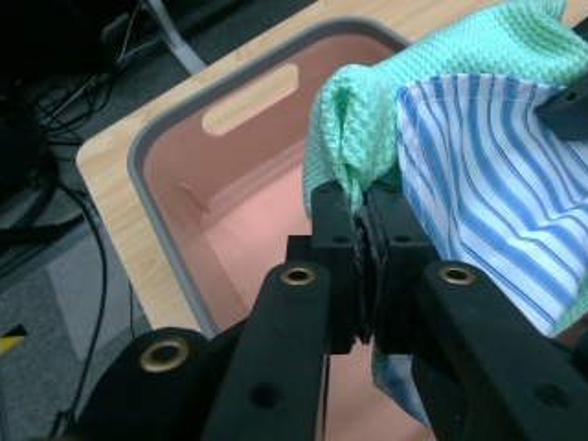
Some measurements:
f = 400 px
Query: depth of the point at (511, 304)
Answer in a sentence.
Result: From the lens, the point at (511, 304) is about 6.4 cm away.
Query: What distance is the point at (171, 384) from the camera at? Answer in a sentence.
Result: From where the picture was taken, the point at (171, 384) is about 5.6 cm away.
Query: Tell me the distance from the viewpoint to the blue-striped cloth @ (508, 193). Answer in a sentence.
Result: The distance between the lens and the blue-striped cloth @ (508, 193) is 11.7 cm.
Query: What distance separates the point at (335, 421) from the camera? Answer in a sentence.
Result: The camera sees the point at (335, 421) at a depth of 22.5 cm.
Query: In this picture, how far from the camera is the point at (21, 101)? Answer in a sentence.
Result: The depth at the point at (21, 101) is 160.3 cm.
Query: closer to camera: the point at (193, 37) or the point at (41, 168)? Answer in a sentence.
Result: Comparing the point at (193, 37) with the point at (41, 168), the nearer to the camera is the point at (41, 168).
